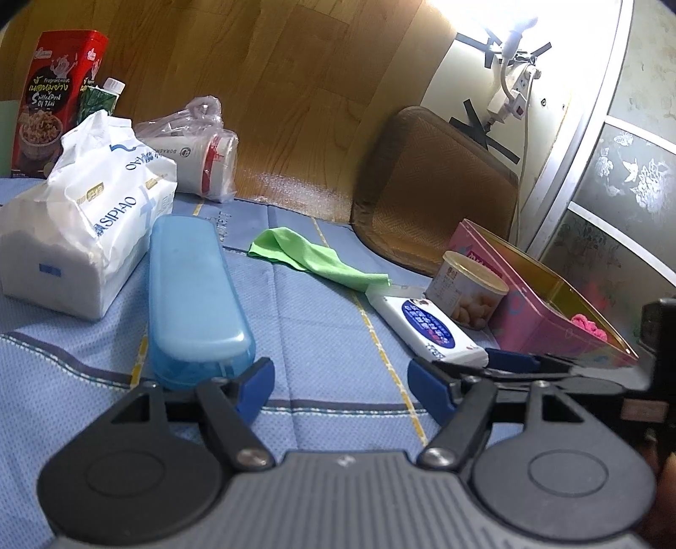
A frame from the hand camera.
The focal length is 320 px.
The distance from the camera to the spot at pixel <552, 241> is 26 in.
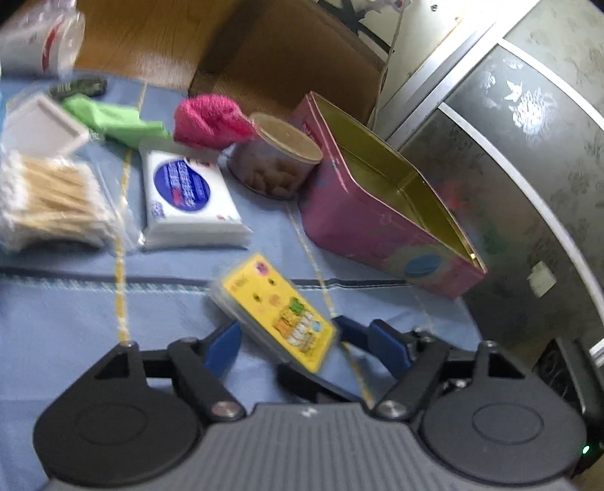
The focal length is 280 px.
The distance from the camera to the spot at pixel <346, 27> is 15 in.
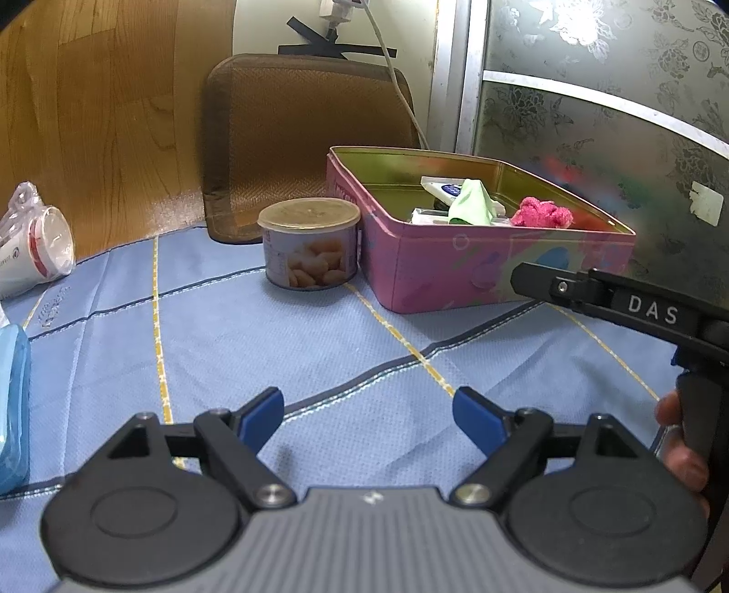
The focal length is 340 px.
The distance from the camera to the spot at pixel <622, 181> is 16 in.
